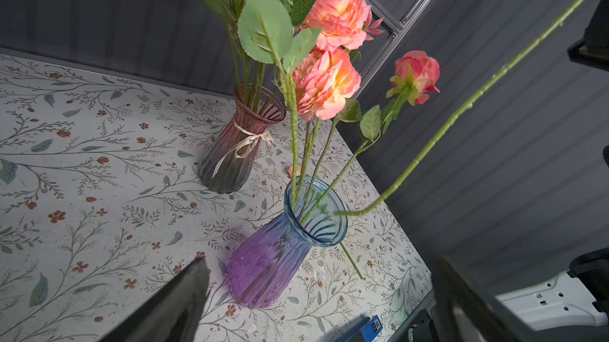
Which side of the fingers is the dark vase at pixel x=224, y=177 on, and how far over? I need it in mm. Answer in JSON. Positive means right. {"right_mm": -189}
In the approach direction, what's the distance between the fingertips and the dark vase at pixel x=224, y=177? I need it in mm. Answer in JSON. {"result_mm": 319}
